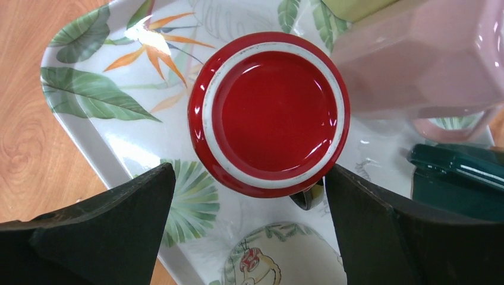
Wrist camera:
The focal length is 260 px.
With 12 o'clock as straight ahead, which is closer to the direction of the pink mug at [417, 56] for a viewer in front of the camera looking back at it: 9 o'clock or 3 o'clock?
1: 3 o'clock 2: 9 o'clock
2

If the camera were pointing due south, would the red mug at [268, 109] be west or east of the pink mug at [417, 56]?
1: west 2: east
2

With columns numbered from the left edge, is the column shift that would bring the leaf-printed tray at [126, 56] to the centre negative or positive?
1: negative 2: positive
2

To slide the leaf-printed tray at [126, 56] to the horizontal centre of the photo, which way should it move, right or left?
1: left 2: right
2

